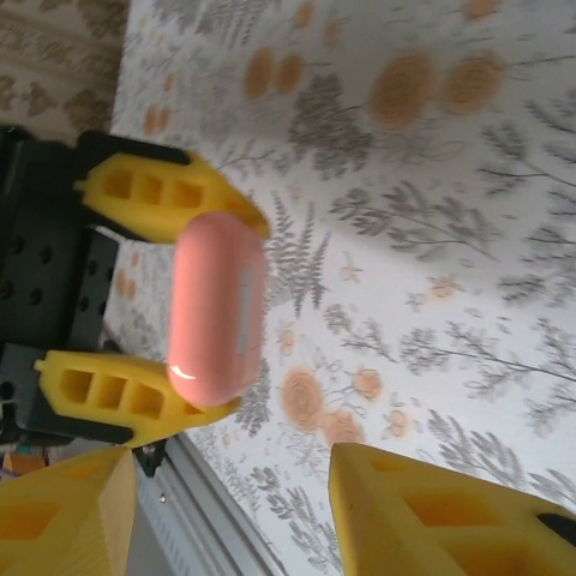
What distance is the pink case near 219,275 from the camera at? 13 cm.
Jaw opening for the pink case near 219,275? 3 cm.
